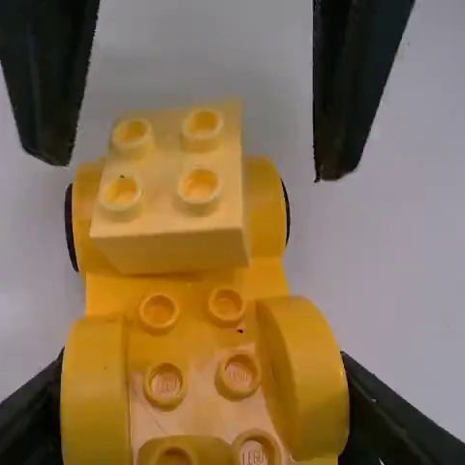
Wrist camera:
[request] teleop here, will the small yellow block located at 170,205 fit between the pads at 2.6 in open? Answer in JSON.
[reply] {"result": true}
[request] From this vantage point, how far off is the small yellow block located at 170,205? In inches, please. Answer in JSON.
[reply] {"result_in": 3.0}
